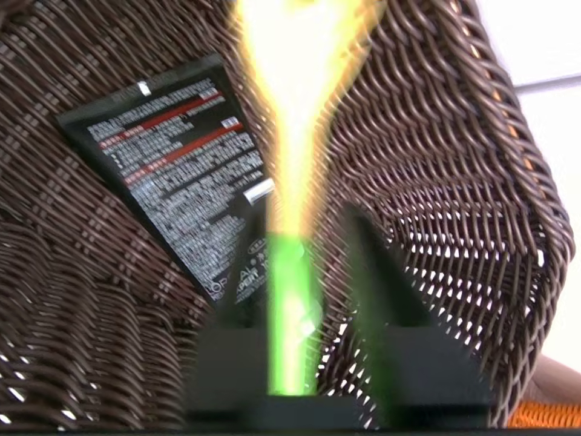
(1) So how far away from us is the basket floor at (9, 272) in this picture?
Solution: Roughly 5.0 in
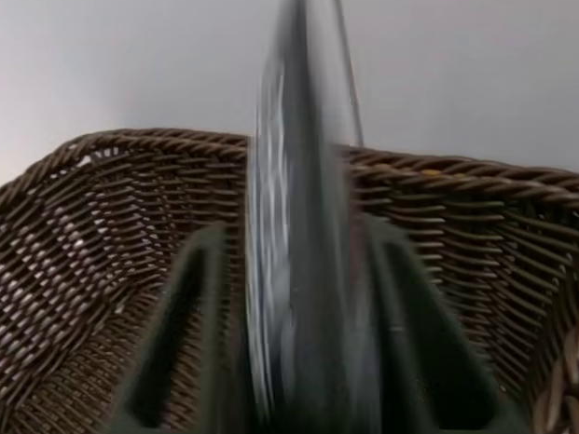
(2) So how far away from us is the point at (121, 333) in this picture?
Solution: Roughly 13.5 in
